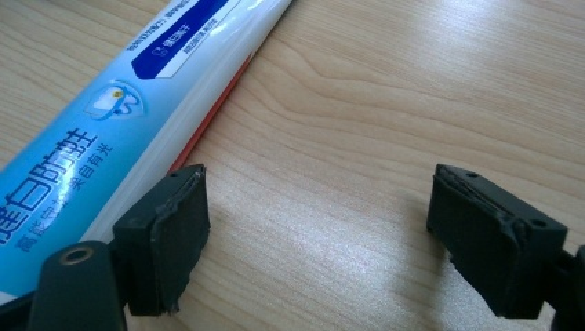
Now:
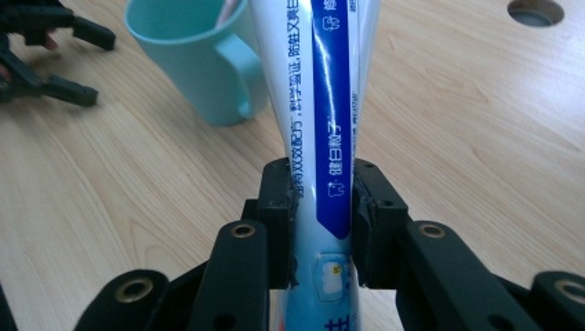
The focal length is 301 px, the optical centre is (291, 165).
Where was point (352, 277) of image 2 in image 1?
on the gripper
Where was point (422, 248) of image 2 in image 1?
on the gripper
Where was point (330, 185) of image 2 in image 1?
moved
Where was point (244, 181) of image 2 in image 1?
[62, 31]
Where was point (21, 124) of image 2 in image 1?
out of view
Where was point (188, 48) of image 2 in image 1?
out of view
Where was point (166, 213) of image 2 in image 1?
out of view
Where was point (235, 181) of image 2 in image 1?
[45, 34]
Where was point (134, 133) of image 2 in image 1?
out of view
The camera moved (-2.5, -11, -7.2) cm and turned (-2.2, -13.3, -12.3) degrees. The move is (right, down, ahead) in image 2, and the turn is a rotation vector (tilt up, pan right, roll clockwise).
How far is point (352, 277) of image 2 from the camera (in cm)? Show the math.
Same point in image 1: it moves with the camera, so can't triangulate
Depth ~ 8.3 cm
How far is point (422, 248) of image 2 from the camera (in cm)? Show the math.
Same point in image 1: it moves with the camera, so can't triangulate
Depth ~ 6.2 cm
